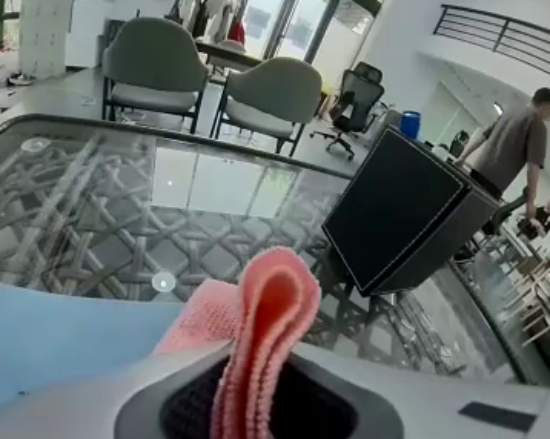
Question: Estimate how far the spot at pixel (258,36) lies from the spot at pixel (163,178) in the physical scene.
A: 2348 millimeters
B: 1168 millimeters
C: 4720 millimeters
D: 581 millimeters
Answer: C

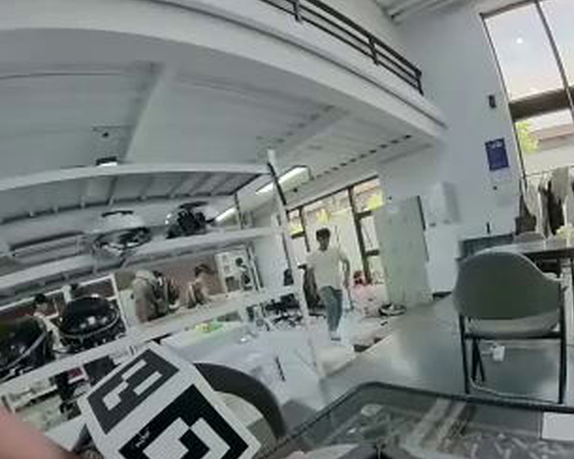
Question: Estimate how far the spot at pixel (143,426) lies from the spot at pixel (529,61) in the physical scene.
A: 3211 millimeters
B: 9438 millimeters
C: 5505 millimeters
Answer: C

